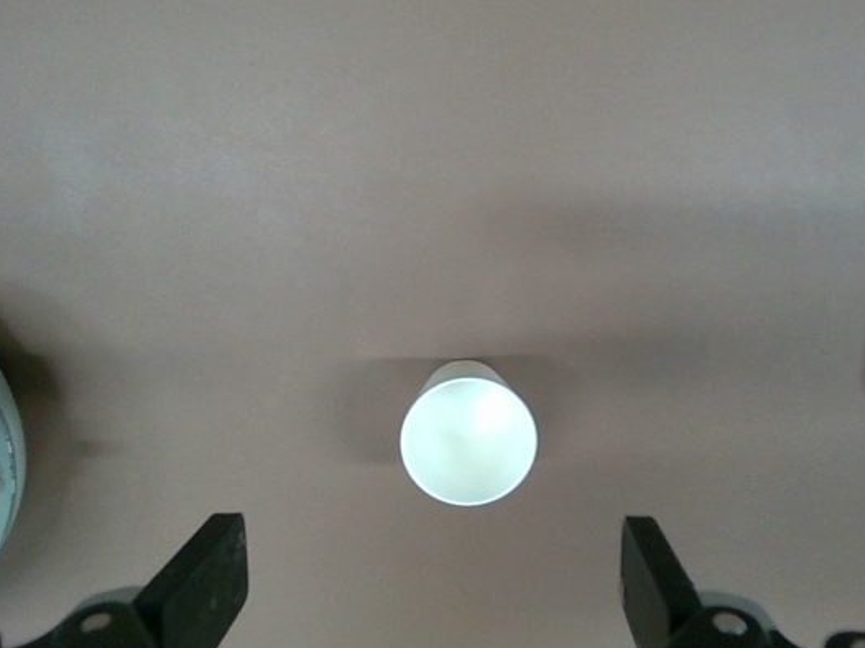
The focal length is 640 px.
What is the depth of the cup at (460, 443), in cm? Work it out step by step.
True size: about 7.5 cm
Endpoints: (418, 486), (511, 393)
Apparent size = sqrt((511 - 418)^2 + (486 - 393)^2) = 132 px
Depth = focal length * true size / apparent size = 640 * 7.5 / 132 = 36.4 cm
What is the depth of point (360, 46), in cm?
40.1
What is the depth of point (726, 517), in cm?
47.5
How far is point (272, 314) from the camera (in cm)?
42.6
